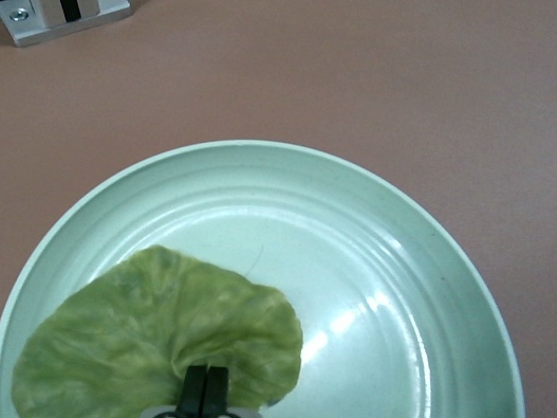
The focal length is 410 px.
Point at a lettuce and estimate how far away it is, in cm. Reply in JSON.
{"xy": [110, 356], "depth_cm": 15.6}
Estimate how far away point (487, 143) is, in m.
0.247
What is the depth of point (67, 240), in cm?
17.3
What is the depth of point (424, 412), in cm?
16.6
